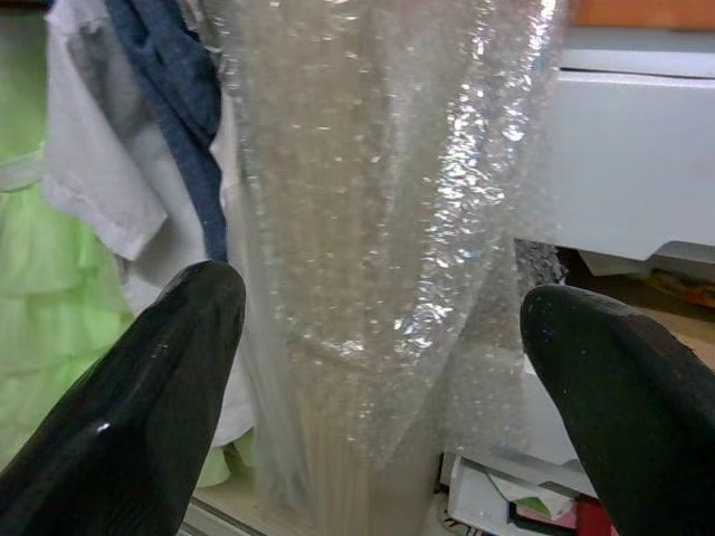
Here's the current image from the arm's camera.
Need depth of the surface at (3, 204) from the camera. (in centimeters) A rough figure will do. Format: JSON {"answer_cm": 53}
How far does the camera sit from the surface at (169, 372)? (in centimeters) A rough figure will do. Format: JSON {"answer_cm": 6}
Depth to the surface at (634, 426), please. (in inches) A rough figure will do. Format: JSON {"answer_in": 3}
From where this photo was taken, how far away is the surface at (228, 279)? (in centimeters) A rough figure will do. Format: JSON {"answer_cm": 9}
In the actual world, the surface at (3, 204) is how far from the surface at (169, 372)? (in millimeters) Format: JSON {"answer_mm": 621}
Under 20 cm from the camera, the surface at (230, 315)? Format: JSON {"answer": true}
